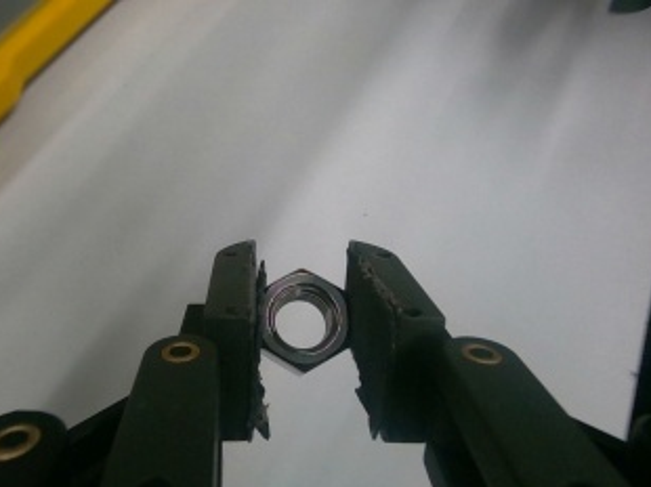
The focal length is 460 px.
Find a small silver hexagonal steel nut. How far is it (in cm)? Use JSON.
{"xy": [301, 286], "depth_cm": 9.2}
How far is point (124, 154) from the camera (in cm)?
19.9
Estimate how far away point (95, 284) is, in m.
0.175
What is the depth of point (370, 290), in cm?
8.7
